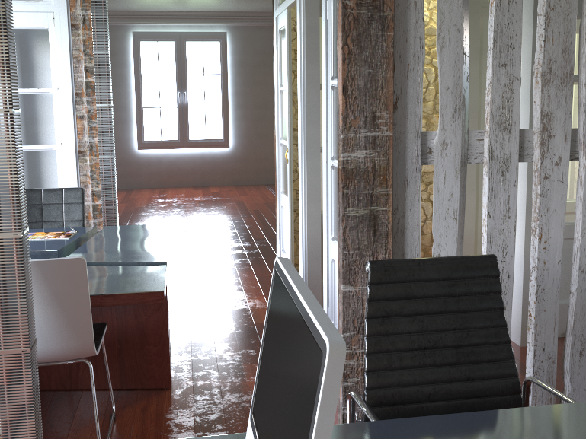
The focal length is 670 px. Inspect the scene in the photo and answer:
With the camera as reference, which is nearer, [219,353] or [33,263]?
[33,263]

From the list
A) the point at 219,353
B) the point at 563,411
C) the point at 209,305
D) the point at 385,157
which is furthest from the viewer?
the point at 209,305

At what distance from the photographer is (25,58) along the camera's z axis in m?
5.37

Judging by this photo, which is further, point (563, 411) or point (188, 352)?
point (188, 352)

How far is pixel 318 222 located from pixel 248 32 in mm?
7776

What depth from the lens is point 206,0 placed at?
10.0 meters

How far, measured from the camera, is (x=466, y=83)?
2.34 metres

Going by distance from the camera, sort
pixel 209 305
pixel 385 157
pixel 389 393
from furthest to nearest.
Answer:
pixel 209 305, pixel 385 157, pixel 389 393

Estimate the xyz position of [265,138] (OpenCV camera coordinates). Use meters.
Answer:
(-0.49, -1.44, 12.00)

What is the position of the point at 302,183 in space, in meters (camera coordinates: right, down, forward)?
(0.07, -0.25, 4.60)

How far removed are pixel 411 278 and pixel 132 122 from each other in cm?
1020

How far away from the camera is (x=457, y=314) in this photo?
2.09 m

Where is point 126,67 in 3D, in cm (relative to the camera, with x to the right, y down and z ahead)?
(-282, -259, 1140)

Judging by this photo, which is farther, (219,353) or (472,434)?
(219,353)

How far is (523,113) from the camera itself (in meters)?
3.96

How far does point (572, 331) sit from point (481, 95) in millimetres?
2625

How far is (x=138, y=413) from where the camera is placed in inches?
131

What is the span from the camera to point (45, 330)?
8.86ft

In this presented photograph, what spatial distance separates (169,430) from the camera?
3.16 m

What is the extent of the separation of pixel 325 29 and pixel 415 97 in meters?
1.50

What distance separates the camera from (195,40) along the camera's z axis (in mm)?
11405

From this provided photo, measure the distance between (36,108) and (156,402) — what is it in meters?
3.04

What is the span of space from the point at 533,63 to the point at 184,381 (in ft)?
8.71
